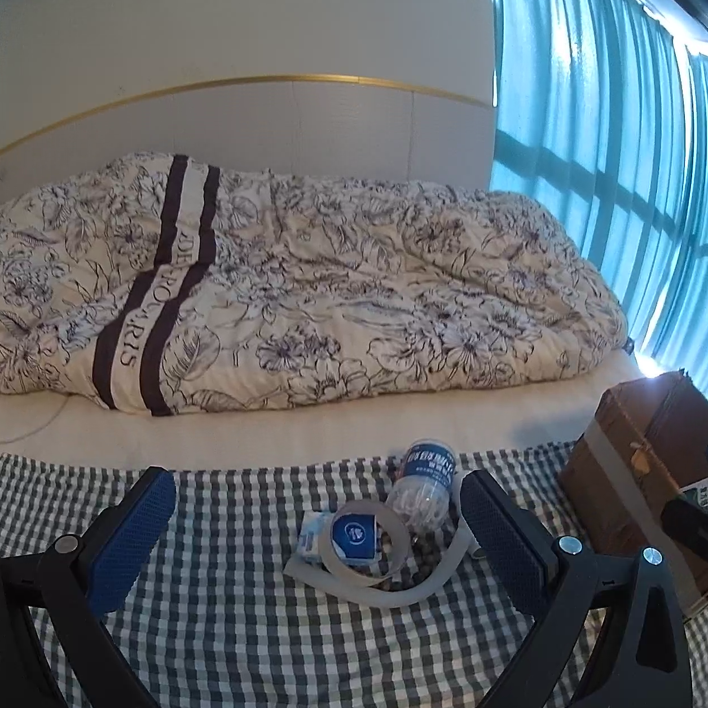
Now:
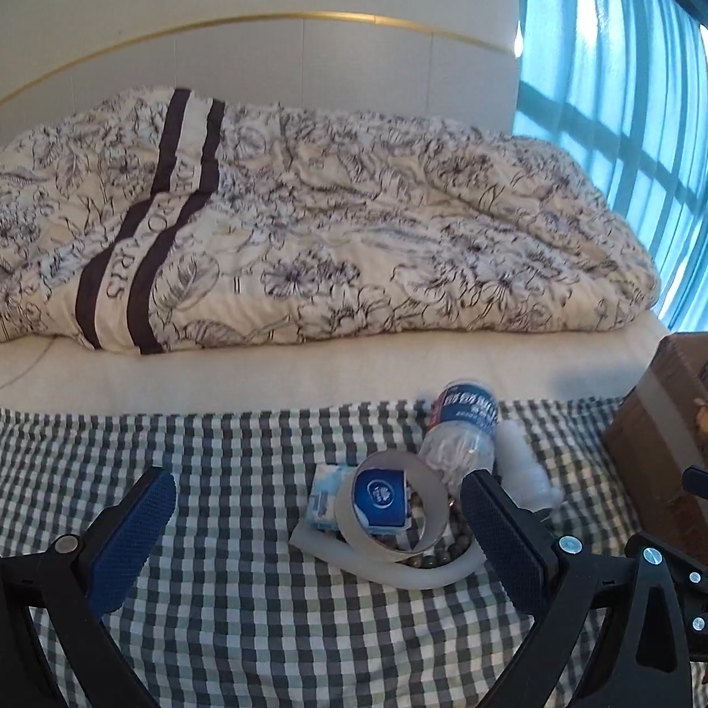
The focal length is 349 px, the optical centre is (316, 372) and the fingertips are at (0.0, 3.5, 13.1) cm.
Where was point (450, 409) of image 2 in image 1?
[412, 465]
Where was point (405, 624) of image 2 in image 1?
[377, 635]
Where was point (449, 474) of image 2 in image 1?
[413, 517]
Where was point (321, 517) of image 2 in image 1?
[308, 552]
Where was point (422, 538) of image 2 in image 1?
[391, 568]
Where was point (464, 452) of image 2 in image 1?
[421, 500]
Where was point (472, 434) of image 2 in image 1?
[429, 485]
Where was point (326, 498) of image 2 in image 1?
[312, 537]
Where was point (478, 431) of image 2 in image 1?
[434, 483]
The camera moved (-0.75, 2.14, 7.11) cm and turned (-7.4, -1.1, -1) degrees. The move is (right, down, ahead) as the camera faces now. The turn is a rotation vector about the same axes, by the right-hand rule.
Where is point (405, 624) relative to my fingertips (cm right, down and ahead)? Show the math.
In image 1: (377, 635)
Lens distortion: too large to triangulate
Depth by eye ~ 18.8 cm
Right of the camera ~ 6.1 cm
Down from the camera ~ 17.3 cm
Offset = (right, down, depth) - fingertips = (6.1, 17.3, 18.8) - (0.0, 3.5, 13.1) = (6.1, 13.8, 5.7) cm
If I closed now, would that point be between the fingertips? no
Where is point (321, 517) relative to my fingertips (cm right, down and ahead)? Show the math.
In image 1: (308, 552)
Lens distortion: too large to triangulate
Depth by eye ~ 23.1 cm
Right of the camera ~ 0.3 cm
Down from the camera ~ 10.2 cm
Offset = (right, down, depth) - fingertips = (0.3, 10.2, 23.1) - (0.0, 3.5, 13.1) = (0.3, 6.7, 10.0) cm
If I closed now, would that point be between the fingertips? no
